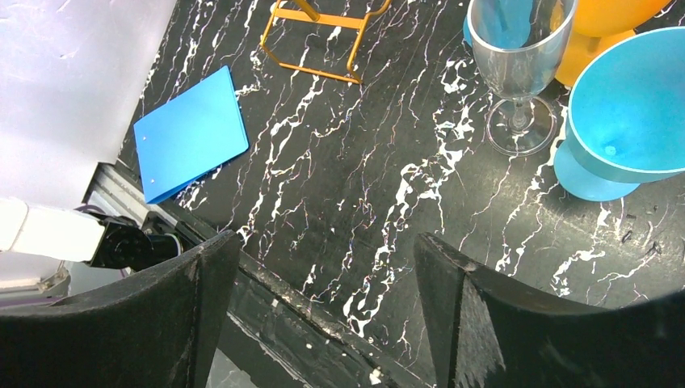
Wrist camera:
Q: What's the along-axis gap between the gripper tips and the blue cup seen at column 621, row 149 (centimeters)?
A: 12.6 cm
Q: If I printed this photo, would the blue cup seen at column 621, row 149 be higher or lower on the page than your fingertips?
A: higher
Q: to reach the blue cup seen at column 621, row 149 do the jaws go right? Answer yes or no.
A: yes
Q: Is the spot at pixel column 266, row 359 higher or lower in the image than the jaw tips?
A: lower
